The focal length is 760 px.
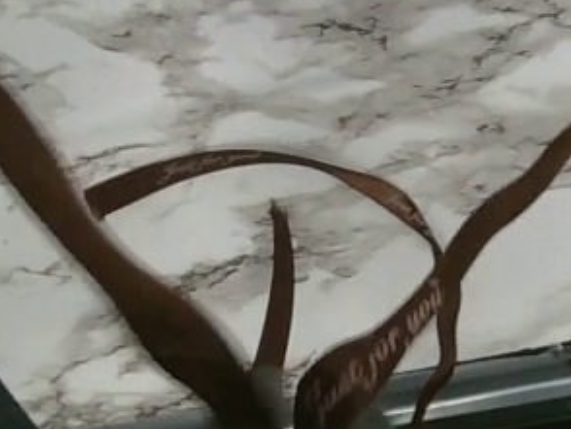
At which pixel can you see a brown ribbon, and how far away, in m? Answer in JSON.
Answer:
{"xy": [4, 150], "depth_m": 0.230}

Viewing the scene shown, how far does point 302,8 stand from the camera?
0.205 metres

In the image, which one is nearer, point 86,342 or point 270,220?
point 270,220

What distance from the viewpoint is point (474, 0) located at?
8.01 inches

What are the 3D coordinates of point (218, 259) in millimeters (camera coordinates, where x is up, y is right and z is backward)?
(-15, -22, -254)

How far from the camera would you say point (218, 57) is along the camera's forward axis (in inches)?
8.39

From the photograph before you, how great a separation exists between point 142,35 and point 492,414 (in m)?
0.198

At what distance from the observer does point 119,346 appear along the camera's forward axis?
277mm

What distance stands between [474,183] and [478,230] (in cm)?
1.9

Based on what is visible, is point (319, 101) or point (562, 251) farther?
point (562, 251)

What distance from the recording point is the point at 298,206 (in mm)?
243

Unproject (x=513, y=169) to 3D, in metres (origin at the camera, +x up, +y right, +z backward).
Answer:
(0.014, 0.071, -0.234)

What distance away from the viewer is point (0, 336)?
274mm

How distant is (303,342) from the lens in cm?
27.8

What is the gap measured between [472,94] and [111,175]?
0.359ft

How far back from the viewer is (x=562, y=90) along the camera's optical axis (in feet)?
0.717

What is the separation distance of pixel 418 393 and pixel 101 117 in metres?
0.161

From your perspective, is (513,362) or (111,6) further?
(513,362)
